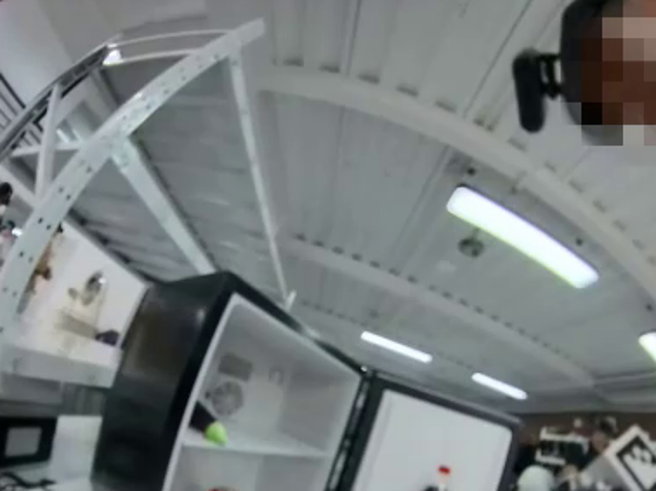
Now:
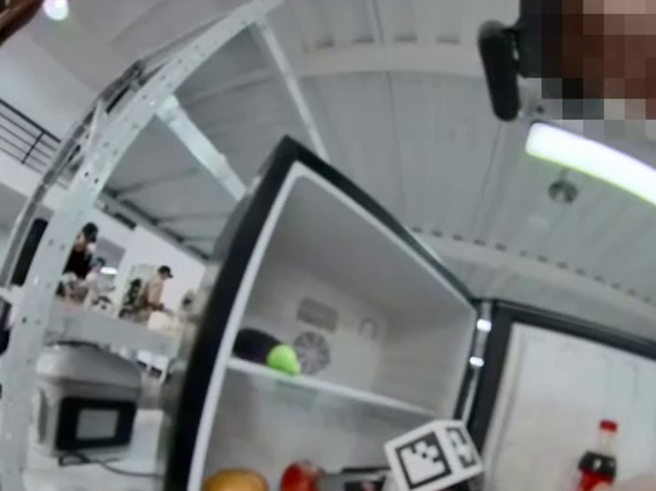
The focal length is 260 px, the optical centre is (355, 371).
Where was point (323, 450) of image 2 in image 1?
[237, 479]
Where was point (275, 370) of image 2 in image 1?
[212, 442]
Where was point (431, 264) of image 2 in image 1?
[326, 351]
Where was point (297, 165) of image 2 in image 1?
[236, 295]
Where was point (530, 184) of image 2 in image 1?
[444, 236]
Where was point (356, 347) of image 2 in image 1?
[265, 393]
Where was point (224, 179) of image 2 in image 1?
[163, 220]
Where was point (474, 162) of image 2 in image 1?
[401, 203]
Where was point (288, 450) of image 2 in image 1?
[209, 480]
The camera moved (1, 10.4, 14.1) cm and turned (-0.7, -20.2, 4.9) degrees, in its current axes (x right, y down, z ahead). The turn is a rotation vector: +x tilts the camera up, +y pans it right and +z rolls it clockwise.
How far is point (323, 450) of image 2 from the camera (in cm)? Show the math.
Same point in image 1: (237, 479)
Lens distortion: too large to triangulate
Estimated depth ~ 52.3 cm
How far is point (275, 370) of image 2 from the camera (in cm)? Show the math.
Same point in image 1: (212, 442)
Lens distortion: too large to triangulate
Estimated depth ~ 22.8 cm
